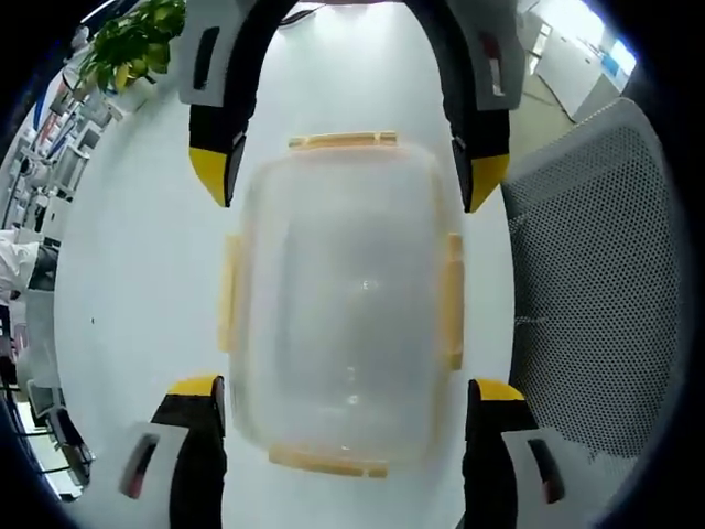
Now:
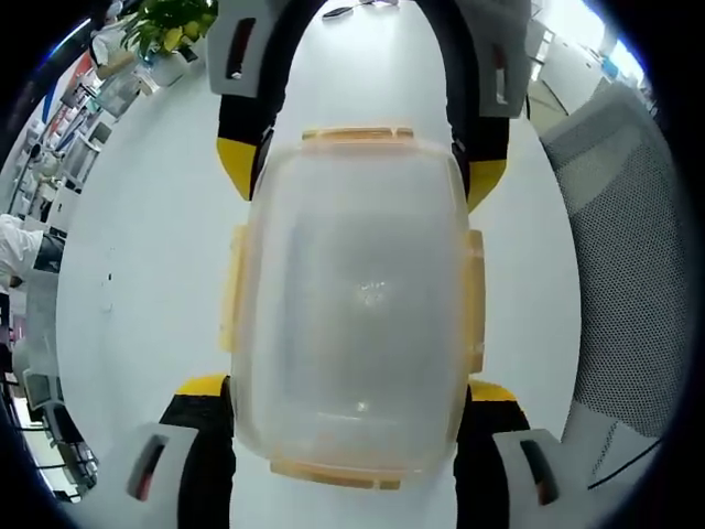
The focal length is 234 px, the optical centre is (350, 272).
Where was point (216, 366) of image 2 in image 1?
hidden
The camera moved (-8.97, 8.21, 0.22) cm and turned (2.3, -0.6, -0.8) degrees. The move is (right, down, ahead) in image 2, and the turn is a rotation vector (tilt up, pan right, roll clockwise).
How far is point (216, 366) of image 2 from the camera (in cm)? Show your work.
In image 1: hidden, so can't triangulate
Estimated depth ≈ 17.4 cm
